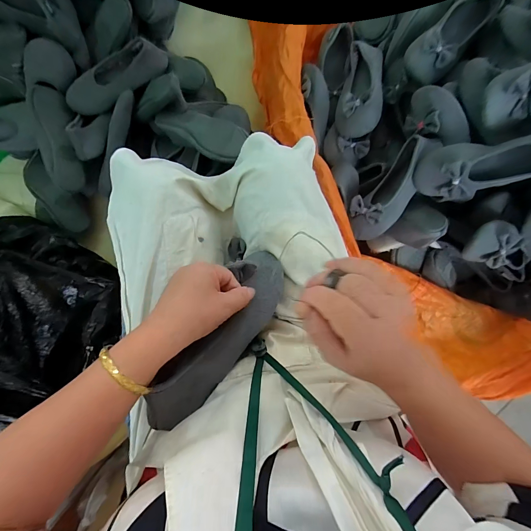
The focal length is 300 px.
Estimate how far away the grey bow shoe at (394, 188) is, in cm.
61.8
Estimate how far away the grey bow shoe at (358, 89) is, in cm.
66.8
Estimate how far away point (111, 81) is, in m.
0.655
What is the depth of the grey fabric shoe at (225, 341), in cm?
35.3
